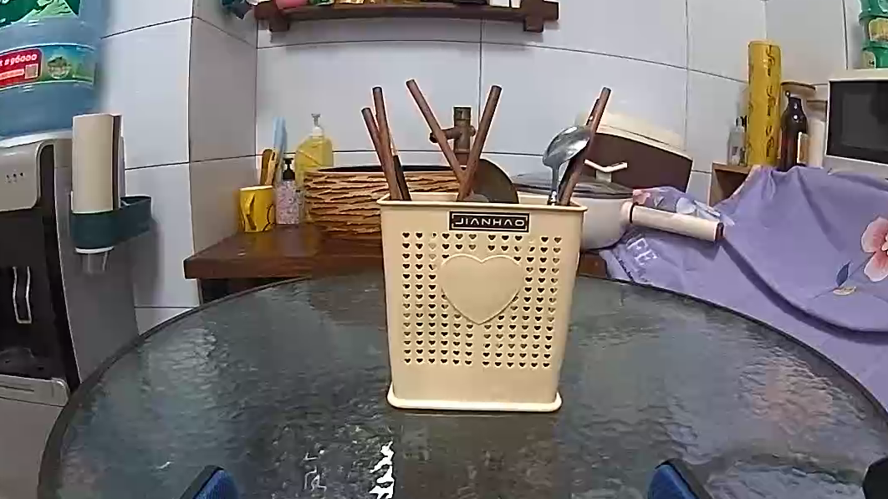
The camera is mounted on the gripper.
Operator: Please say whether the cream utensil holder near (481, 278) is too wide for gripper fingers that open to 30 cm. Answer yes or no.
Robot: No.
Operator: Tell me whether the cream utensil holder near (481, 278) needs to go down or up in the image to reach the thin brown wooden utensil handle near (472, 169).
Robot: up
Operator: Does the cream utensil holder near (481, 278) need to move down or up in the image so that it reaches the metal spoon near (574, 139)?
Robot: up
